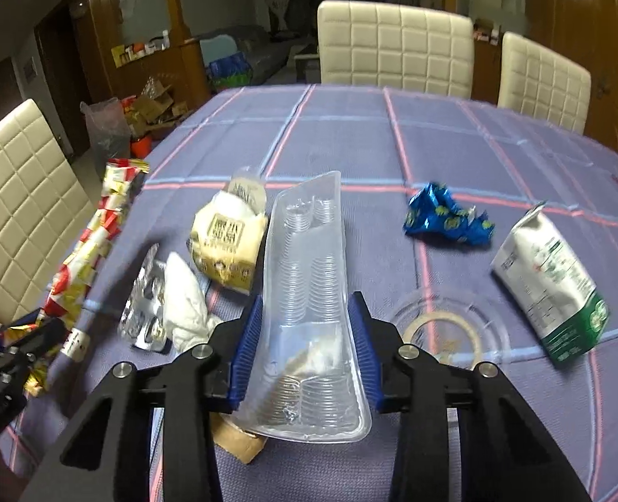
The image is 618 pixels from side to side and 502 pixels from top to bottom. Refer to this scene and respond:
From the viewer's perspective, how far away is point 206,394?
0.064m

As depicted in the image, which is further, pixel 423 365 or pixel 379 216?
pixel 379 216

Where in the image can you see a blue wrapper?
[446,218]

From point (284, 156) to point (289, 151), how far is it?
1.3 centimetres

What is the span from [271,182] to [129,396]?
0.782 feet

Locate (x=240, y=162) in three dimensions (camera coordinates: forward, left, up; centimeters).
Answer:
(29.8, 7.9, 10.3)

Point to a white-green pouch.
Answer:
(548, 280)

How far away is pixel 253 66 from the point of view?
2.569 meters

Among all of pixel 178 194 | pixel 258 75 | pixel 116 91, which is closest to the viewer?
pixel 178 194

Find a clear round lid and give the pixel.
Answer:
(446, 329)

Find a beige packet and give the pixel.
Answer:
(222, 241)

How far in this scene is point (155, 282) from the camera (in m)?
0.182

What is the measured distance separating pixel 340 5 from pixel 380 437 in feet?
2.367

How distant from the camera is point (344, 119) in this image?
0.362 m

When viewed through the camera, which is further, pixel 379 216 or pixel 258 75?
pixel 258 75

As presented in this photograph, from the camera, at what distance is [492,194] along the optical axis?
0.785 ft

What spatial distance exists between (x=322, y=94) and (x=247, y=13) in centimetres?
536.5

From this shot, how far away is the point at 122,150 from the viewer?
1.721 m

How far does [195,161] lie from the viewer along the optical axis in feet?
1.022

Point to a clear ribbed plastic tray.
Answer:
[301, 241]

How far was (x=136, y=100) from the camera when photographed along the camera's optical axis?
1.635 meters

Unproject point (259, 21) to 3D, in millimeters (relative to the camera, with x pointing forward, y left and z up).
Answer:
(4000, 1004, 4655)
